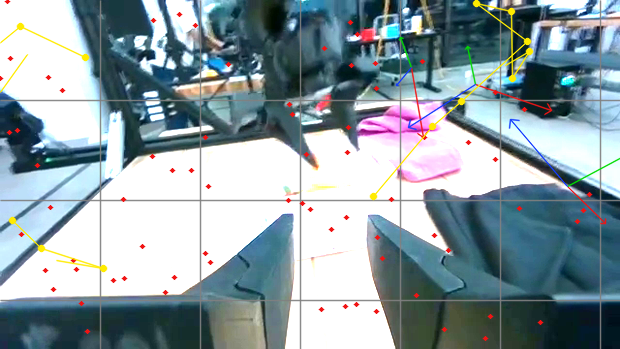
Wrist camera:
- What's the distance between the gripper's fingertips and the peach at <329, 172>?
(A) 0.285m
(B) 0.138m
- A
